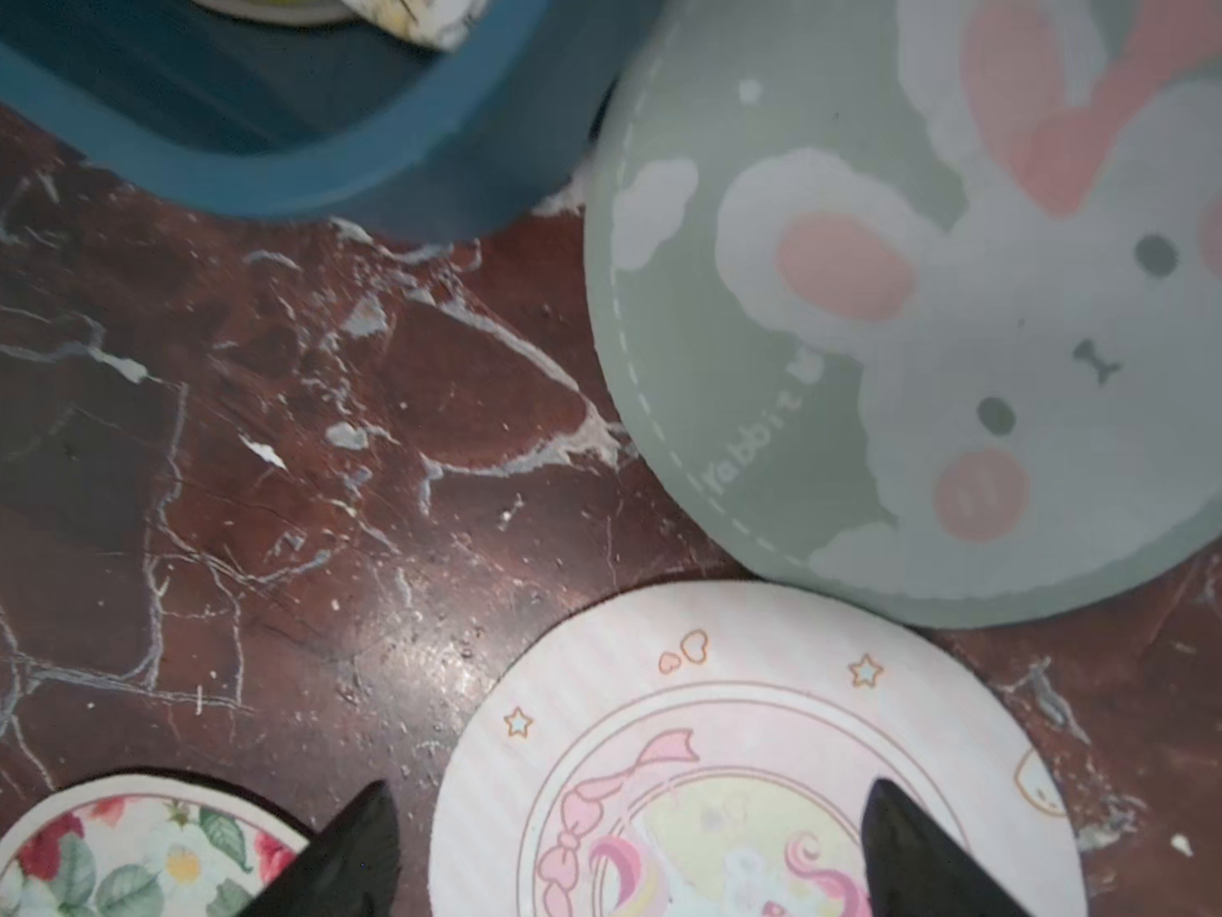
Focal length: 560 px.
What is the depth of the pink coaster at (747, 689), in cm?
15.2
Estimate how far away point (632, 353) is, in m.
0.146
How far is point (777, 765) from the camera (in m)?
0.153
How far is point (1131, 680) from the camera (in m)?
0.139
